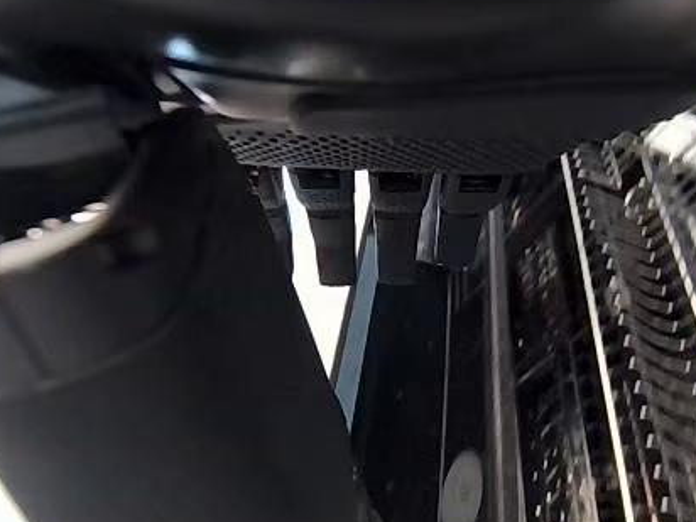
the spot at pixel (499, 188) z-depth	12.9 centimeters
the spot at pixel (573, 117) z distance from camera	5.9 centimeters
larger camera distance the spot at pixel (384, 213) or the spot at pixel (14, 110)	The spot at pixel (384, 213)
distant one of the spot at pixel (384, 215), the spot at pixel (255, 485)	The spot at pixel (384, 215)
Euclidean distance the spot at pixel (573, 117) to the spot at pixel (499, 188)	7.1 centimeters
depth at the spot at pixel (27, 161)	5.1 centimeters
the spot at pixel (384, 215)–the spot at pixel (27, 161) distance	10.8 centimeters
